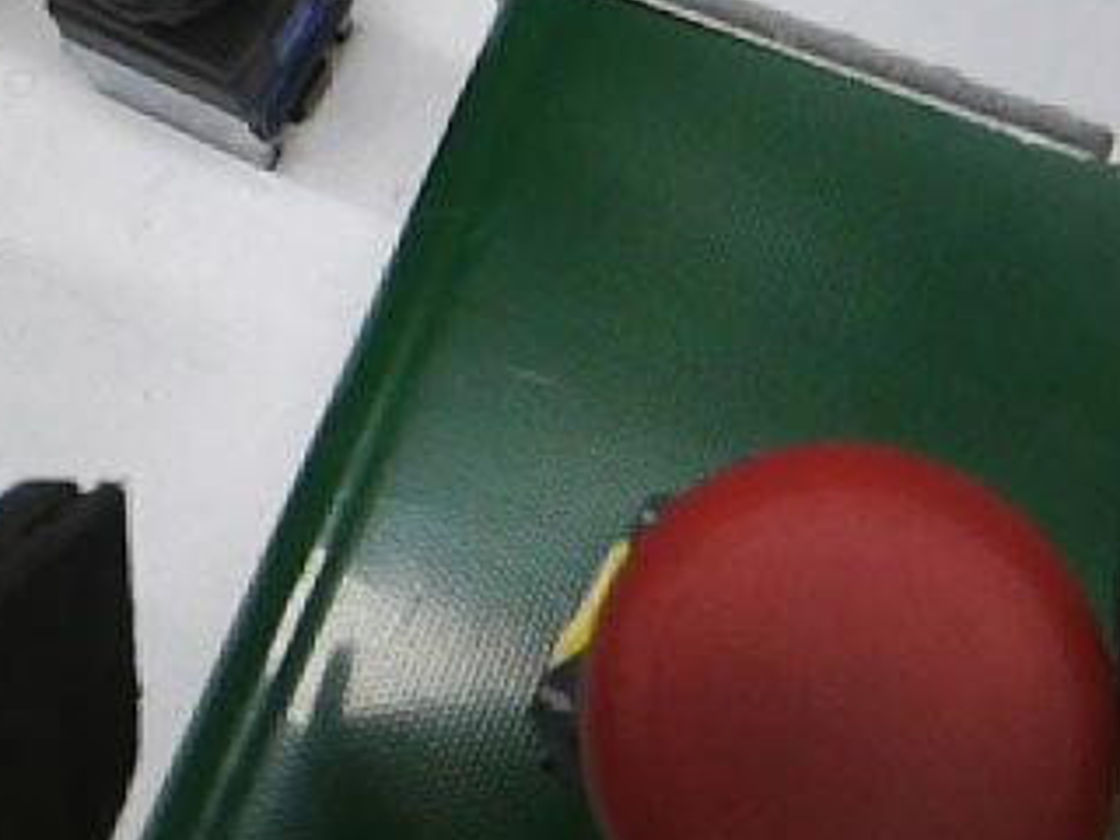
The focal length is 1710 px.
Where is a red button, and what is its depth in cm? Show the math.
Pixel: (848, 698)
Edge pixels: (582, 729), (1114, 729)
Span in pixels = 1114 - 582 = 532 px
Physical span ~ 3.5 cm
Depth = focal length * physical span / span in pixels = 1710 * 3.5 / 532 = 11.2 cm
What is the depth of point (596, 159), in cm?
21.3
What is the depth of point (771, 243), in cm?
21.0
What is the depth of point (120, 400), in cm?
27.0
